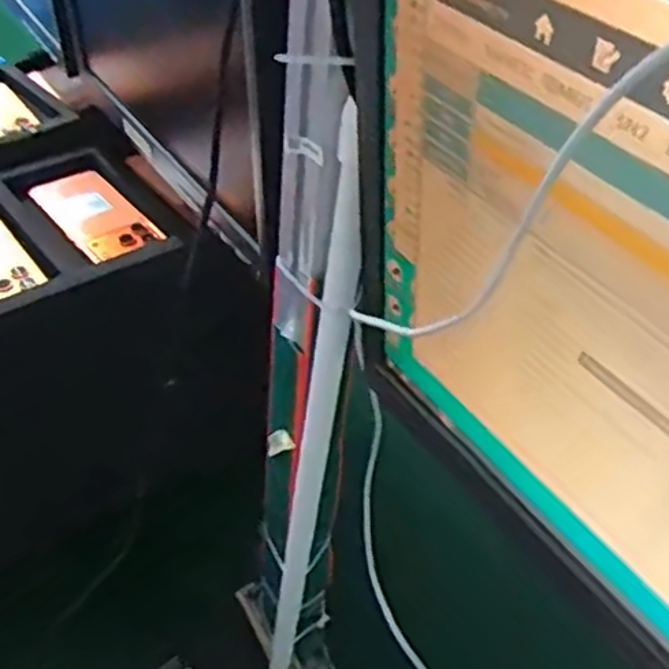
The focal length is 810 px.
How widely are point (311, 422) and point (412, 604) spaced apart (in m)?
0.164

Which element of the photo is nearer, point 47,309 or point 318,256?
point 318,256

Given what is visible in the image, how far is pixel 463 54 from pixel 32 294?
48.6 centimetres

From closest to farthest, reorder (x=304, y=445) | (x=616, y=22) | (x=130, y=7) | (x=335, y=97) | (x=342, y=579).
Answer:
(x=616, y=22), (x=335, y=97), (x=304, y=445), (x=342, y=579), (x=130, y=7)

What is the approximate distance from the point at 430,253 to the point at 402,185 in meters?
0.036

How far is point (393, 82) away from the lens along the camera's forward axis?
1.162ft

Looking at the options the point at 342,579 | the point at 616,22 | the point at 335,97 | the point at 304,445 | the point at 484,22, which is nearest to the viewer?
the point at 616,22

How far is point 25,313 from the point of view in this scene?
66.9 centimetres

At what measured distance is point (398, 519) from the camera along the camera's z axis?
614 millimetres

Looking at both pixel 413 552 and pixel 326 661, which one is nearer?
pixel 413 552

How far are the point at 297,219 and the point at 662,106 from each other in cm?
28.5

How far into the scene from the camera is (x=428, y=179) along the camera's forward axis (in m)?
0.365

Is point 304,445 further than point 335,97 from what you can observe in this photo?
Yes

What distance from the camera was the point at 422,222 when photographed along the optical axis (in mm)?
382

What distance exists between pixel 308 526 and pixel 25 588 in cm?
27.7

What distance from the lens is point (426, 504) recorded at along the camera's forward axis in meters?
0.611

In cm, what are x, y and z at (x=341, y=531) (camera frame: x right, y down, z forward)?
(0.6, 18.9, 77.7)

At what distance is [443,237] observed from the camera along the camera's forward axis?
15.12 inches

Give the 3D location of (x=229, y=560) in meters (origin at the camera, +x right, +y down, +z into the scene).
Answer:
(-0.105, 0.224, 0.797)

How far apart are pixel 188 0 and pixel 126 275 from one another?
0.538m

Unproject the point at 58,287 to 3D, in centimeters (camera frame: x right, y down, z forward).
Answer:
(-24.1, -4.1, 69.5)

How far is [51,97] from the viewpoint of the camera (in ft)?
3.311

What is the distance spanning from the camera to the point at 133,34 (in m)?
1.062
